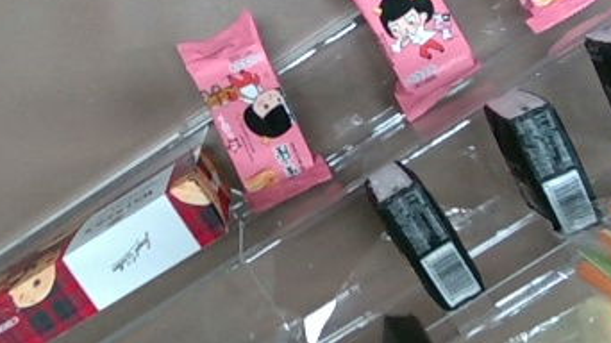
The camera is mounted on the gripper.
The black packets at [542, 167] sits 10.5 inches from the gripper's fingertips.
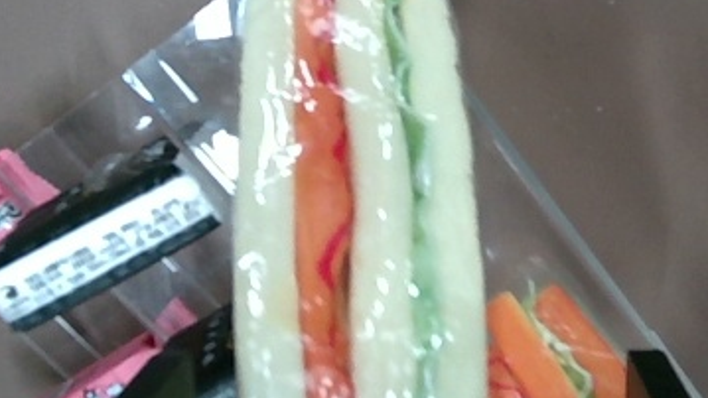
The sandwich at [354, 239] sits 1.1 inches from the gripper's fingertips.
